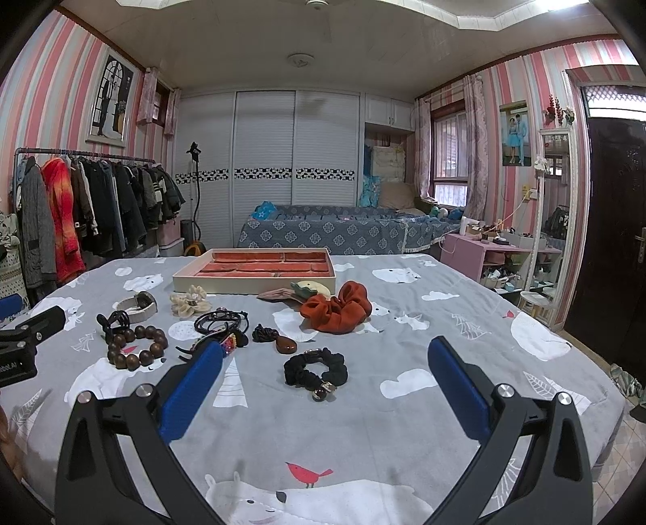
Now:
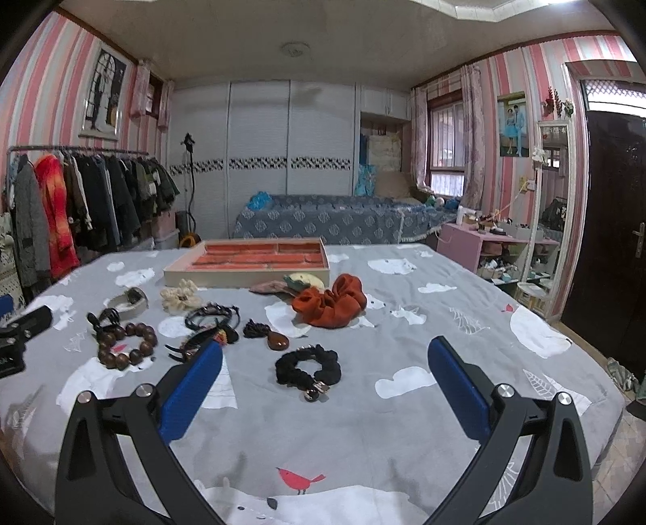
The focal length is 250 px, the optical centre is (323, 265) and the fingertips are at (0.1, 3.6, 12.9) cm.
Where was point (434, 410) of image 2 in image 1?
[437, 410]
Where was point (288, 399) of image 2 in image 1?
[297, 398]
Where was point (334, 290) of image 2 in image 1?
[340, 296]
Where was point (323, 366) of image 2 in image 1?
[330, 368]
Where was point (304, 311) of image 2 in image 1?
[312, 317]
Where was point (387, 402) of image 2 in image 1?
[392, 401]
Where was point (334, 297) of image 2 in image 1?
[340, 304]
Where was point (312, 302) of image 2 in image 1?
[319, 308]
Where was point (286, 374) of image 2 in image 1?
[295, 375]
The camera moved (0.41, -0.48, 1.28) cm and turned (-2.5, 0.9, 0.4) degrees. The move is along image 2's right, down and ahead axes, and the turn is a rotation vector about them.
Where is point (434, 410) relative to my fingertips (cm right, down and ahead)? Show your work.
Same point in image 1: (437, 410)
Lens distortion: large, but it mostly cancels out here
With the camera's turn undone = (437, 410) rotated by (2.5, -0.9, -0.4) degrees = (431, 394)
Disparity in y = 394 - 410 = -16 px
Pixels from centre = 394 - 265 = 129 px
Depth = (focal length * move down - pixels from centre * move ahead) / disparity = (250 * (-0.48) - 129 * 1.28) / (-16) = (-120 - 165.12) / (-16) = -285.12 / (-16) = 17.8 cm
Right of the camera ~ 9.9 cm
Down from the camera ~ 12.9 cm
Offset = (right, down, depth) - fingertips = (9.9, 12.9, 17.8) - (0.1, 3.6, 12.9) = (9.8, 9.3, 4.9) cm
If I closed now, would that point be between the fingertips? no
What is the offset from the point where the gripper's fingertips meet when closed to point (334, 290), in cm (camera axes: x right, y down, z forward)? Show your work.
Same point in image 1: (340, 296)
Lens distortion: small
With the camera's turn undone = (340, 296) rotated by (2.5, -0.9, -0.4) degrees = (336, 285)
Disparity in y = 285 - 290 = -5 px, too small to triangulate
Estimated depth ~ 35.3 cm
Right of the camera = (x - centre x) * depth / focal length = (334 - 323) * 35.3 / 250 = 1.6 cm
Down from the camera = (y - centre y) * depth / focal length = (290 - 265) * 35.3 / 250 = 3.5 cm
Offset = (right, down, depth) - fingertips = (1.6, 3.5, 35.3) - (0.1, 3.6, 12.9) = (1.5, -0.1, 22.4) cm
If I closed now, would that point be between the fingertips? no
